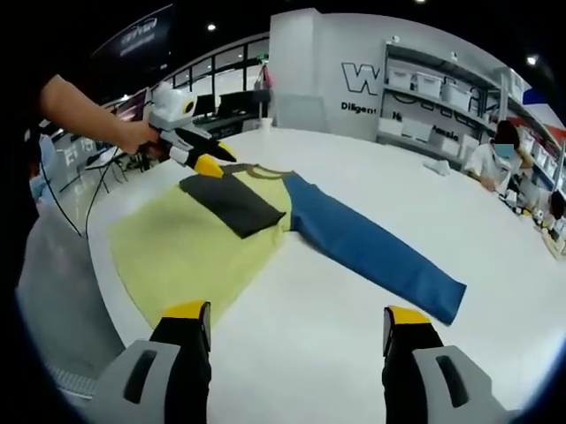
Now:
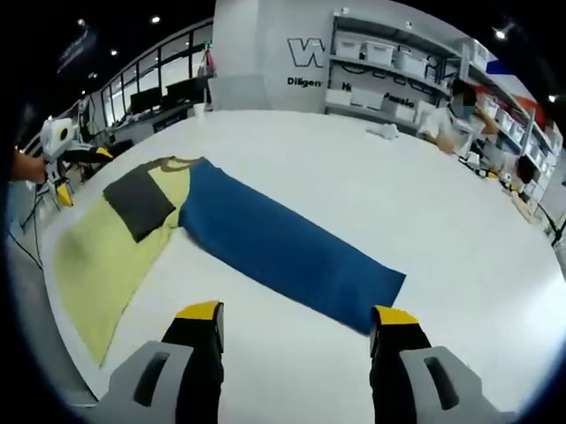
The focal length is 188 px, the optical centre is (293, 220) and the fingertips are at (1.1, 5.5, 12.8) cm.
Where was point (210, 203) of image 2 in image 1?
[319, 214]
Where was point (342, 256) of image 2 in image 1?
[422, 266]
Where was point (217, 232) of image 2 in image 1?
[335, 241]
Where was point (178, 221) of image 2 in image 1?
[290, 225]
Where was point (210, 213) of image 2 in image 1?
[321, 223]
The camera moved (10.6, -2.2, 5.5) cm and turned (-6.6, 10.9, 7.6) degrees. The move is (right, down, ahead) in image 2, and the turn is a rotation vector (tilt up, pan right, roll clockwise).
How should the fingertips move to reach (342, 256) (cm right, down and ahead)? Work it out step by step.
Match in image 1: (422, 266)
Lens distortion: too large to triangulate
Depth ≈ 21.2 cm
Right of the camera ≈ 5.8 cm
Down from the camera ≈ 4.3 cm
Offset = (right, down, depth) − fingertips = (5.8, 4.3, 21.2) − (1.1, 5.5, 12.8) = (4.7, -1.2, 8.4) cm
Would the fingertips close on that exact spot? no
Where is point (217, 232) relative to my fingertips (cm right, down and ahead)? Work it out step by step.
Match in image 1: (335, 241)
Lens distortion: small
Corrected for the turn = (335, 241) rotated by (6.6, -10.9, -7.6) degrees = (299, 216)
Parallax in x = 299 − 217 = 82 px
Pixels from centre = 299 − 293 = 6 px
Depth = (focal length × move right − pixels from centre × move ahead) ÷ parallax = (188 × 10.6 − 6 × 5.5) ÷ 82 = (1992.8 − 33) ÷ 82 = 1959.8 ÷ 82 = 23.9 cm
Right of the camera ≈ -10.2 cm
Down from the camera ≈ 1.7 cm
Offset = (right, down, depth) − fingertips = (-10.2, 1.7, 23.9) − (1.1, 5.5, 12.8) = (-11.3, -3.8, 11.1) cm
Would the fingertips close on that exact spot? no
